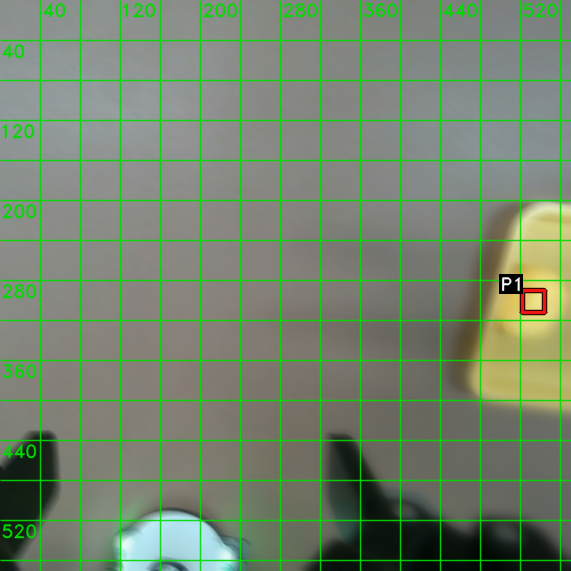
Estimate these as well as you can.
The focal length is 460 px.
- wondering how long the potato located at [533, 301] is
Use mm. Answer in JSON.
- {"estimate_mm": 89}
